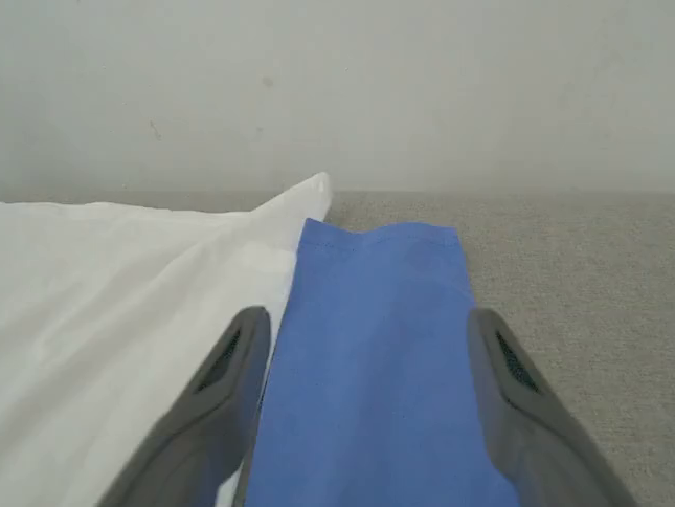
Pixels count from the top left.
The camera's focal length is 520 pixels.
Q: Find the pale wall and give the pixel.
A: (375, 19)
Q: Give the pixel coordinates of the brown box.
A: No brown box in view, so I can't say.
